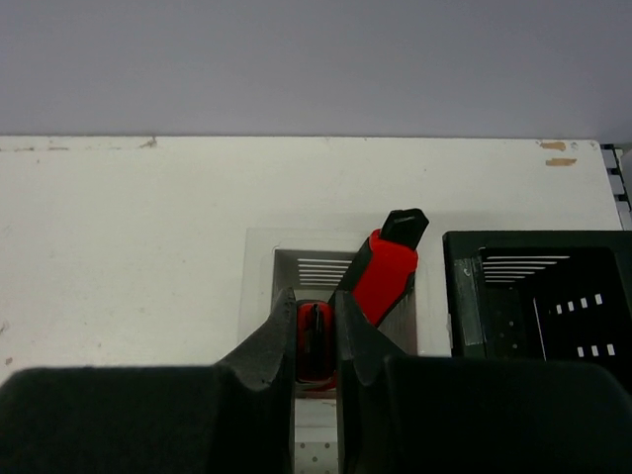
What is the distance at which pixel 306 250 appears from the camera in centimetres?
20.6

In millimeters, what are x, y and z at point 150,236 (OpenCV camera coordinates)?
(-144, -1, 341)

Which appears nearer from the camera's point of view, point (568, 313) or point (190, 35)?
point (568, 313)

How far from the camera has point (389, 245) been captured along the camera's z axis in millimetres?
187

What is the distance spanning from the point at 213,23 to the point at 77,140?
0.657 feet

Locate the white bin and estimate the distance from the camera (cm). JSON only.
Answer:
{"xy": [258, 286], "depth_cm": 19.9}

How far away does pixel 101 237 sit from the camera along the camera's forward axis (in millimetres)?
339

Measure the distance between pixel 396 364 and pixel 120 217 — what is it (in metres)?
0.357

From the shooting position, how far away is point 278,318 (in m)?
0.111

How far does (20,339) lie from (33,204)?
0.119 metres

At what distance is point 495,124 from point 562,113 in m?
0.057

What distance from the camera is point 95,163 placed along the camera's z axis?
0.362 metres

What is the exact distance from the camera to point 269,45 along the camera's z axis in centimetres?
27.4

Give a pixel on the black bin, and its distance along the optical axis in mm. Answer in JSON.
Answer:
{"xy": [464, 297], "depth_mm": 199}

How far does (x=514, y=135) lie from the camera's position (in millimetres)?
374

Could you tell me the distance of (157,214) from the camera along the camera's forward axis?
34.7cm

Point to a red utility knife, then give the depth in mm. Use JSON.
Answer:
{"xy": [314, 345], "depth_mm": 115}

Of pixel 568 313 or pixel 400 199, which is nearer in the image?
pixel 568 313

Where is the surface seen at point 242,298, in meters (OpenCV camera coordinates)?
(-0.037, 0.031, 0.198)

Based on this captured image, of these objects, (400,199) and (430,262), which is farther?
(400,199)
